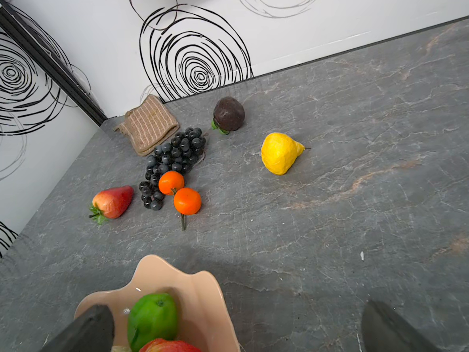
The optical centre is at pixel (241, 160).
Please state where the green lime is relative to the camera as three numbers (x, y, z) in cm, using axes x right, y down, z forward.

[-8.2, 14.6, 26.6]

